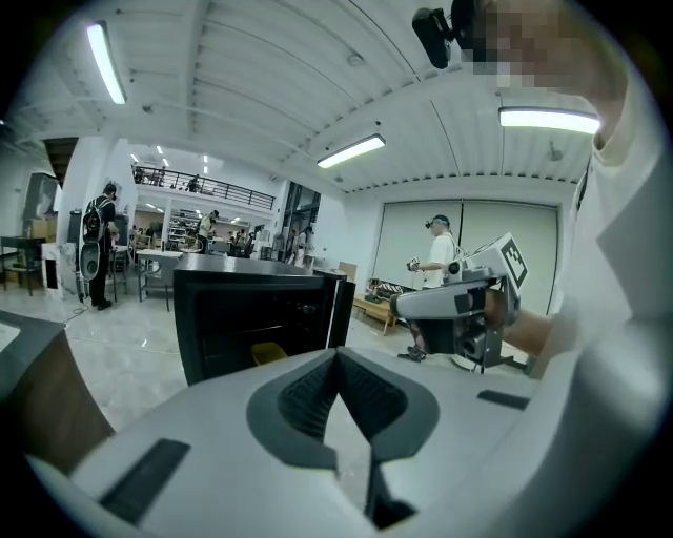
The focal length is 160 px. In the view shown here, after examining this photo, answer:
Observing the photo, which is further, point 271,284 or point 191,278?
point 271,284

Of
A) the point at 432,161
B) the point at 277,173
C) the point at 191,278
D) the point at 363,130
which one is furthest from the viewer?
the point at 277,173

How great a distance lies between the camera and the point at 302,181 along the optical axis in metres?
3.309

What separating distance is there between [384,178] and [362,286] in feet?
8.082

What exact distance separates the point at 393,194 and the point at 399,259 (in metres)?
1.431

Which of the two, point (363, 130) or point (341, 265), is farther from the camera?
point (341, 265)

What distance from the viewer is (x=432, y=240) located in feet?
9.064

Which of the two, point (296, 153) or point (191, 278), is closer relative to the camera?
point (191, 278)

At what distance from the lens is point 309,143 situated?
7.206ft

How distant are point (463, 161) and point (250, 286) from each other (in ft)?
10.314

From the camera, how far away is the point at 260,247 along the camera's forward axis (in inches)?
244.36

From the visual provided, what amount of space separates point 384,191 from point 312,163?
5.570 feet

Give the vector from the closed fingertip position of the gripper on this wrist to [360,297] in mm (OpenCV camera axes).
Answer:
(462, 506, 2928)

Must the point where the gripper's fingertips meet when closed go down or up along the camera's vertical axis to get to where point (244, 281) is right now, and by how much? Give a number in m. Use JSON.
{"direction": "up", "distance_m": 0.031}

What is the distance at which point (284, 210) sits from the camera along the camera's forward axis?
251.14 inches

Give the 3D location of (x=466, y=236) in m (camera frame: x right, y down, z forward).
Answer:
(2.341, -0.583, 2.356)

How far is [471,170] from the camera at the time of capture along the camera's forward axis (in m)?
1.924

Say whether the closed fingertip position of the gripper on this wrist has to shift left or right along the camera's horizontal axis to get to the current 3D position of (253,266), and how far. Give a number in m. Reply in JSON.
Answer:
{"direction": "left", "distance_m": 0.229}

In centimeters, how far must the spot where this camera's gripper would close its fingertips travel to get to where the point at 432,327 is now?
11.7

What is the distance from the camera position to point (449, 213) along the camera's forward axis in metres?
2.545

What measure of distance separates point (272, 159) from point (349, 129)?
1.790 meters

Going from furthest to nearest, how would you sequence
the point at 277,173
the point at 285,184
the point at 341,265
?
the point at 285,184
the point at 341,265
the point at 277,173

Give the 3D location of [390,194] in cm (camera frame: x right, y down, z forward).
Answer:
(121.8, -166.4, 325.0)

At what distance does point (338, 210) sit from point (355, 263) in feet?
5.309

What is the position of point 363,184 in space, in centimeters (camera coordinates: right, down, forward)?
(64.7, -201.9, 347.5)

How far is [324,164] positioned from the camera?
7.532ft

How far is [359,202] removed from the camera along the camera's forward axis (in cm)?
383.1
